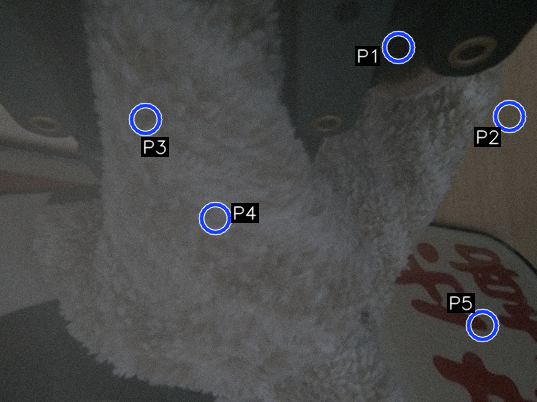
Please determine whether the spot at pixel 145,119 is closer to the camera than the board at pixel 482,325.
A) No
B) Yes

B)

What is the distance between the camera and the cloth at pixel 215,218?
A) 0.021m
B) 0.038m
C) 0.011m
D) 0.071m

D)

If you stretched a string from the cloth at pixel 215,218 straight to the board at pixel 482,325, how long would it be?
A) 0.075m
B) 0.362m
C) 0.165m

C)

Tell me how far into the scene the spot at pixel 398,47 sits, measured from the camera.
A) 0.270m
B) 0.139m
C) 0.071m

C)

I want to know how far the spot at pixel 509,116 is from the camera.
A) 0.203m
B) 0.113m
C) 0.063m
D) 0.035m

A)

